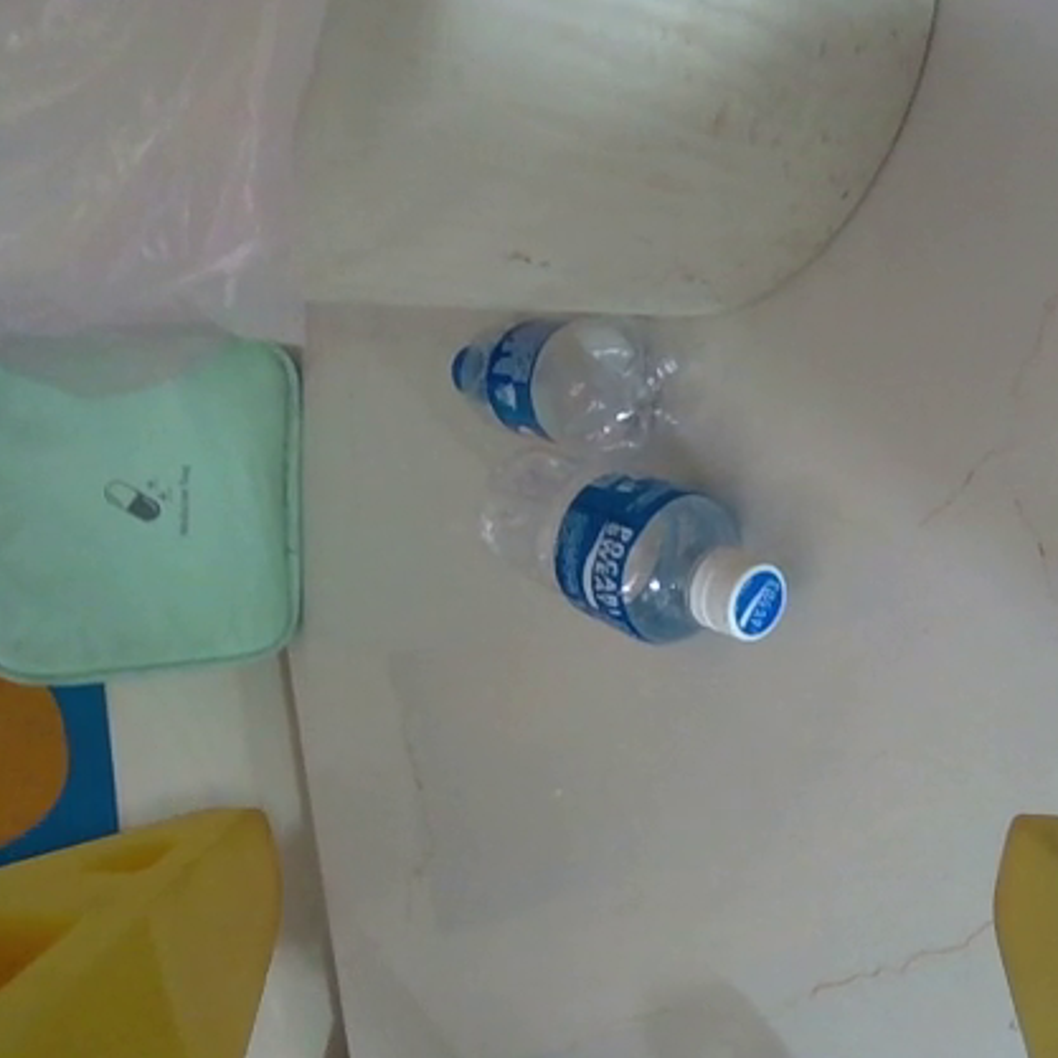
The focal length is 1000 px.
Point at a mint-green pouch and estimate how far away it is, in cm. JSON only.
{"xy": [130, 523], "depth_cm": 71.7}
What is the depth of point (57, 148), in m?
0.194
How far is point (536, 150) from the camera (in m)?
0.272
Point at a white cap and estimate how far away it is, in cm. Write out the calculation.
Location: (739, 594)
Opposite edges: (692, 577), (780, 610)
Span in pixels = √((780 - 692)² + (610 - 577)²) = 94 px
Actual span ≈ 3.4 cm
Distance = focal length × actual span / span in pixels = 1000 × 3.4 / 94 = 36.2 cm
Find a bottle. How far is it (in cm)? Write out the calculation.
Location: (638, 549)
Opposite edges: (610, 624), (659, 480)
Span in pixels = √((659 - 610)² + (624 - 480)²) = 152 px
Actual span ≈ 5.9 cm
Distance = focal length × actual span / span in pixels = 1000 × 5.9 / 152 = 38.8 cm
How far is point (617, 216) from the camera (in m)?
0.310
